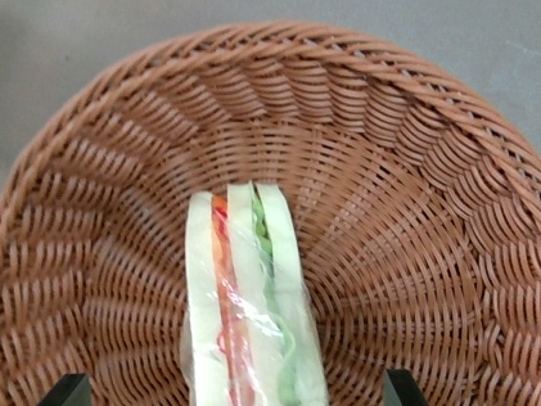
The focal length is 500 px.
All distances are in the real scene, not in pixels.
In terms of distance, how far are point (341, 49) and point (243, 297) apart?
0.115 metres

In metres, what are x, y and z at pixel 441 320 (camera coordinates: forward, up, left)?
(0.259, -0.061, -0.089)

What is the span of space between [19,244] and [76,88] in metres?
0.100

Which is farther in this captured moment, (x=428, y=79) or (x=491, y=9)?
(x=491, y=9)

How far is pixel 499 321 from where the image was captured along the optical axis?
0.248 metres

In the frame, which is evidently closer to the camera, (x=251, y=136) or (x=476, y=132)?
(x=476, y=132)

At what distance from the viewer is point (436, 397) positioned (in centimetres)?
25.9

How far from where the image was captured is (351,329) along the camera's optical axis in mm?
265

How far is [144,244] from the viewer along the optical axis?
27.5 cm

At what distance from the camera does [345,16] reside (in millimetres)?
273

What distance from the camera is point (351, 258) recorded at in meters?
0.263

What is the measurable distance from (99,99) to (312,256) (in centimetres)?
13.2

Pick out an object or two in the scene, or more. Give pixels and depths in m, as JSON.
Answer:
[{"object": "sandwich", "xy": [248, 356], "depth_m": 0.191}, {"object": "basket", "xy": [461, 202], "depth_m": 0.248}]

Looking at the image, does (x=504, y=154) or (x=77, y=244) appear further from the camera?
(x=77, y=244)

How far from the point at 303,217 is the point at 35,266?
0.468 ft

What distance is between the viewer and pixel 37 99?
29.9 cm

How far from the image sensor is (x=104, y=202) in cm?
27.7

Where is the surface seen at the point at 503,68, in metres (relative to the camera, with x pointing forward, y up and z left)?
(0.263, 0.072, -0.124)
